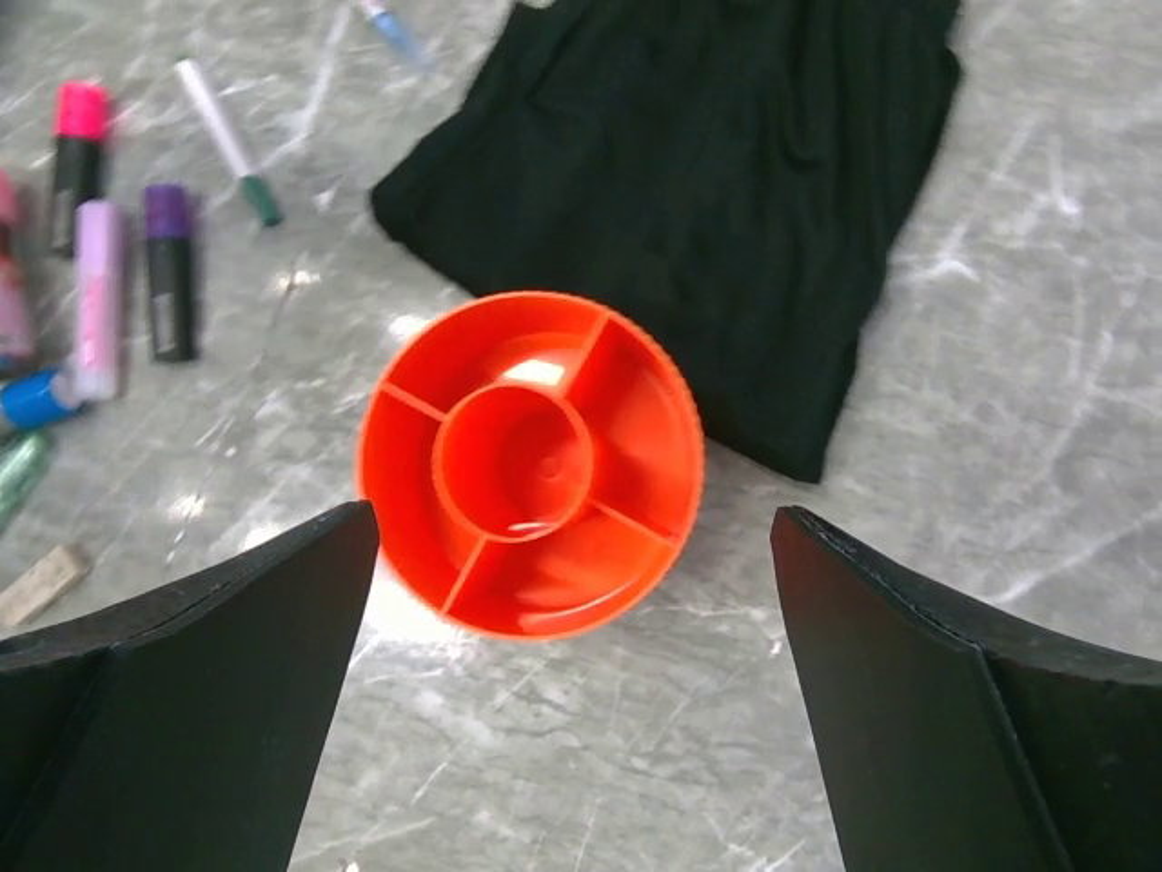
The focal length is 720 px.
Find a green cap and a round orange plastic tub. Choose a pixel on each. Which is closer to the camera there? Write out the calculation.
Green cap: at (256, 191), depth ≈ 42.2 cm
Round orange plastic tub: at (531, 471), depth ≈ 37.6 cm
Comparison: 37.6 < 42.2
Answer: round orange plastic tub
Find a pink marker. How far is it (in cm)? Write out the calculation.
Position in the image: (98, 218)
Opposite edges: (96, 400), (101, 201)
Size in pixels = √((101 − 96)² + (400 − 201)²) = 199 px
Actual size ≈ 11.9 cm
Depth = focal length × actual size / size in pixels = 720 × 11.9 / 199 = 43.1 cm
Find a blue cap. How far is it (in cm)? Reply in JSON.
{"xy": [39, 400], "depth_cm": 40.5}
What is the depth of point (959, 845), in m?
0.08
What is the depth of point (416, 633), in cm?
39.9
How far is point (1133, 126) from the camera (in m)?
0.39
